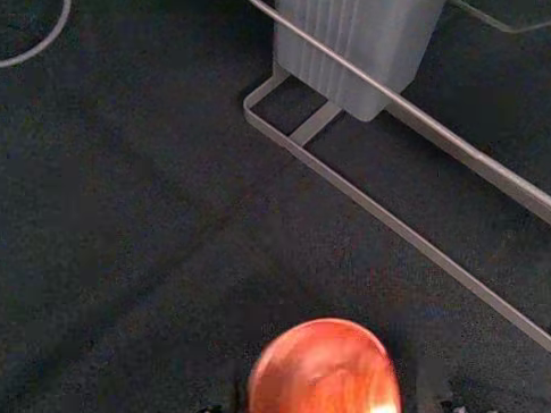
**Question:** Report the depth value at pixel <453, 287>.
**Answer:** Approx. 21.7 centimetres

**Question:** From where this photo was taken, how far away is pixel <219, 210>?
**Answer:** Approx. 23.5 centimetres

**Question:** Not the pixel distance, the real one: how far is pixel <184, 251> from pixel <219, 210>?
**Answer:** Approx. 2.8 centimetres

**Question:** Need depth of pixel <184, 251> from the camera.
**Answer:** Approx. 22.5 centimetres

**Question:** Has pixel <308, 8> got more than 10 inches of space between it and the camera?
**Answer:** No

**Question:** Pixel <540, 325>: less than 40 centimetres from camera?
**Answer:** Yes

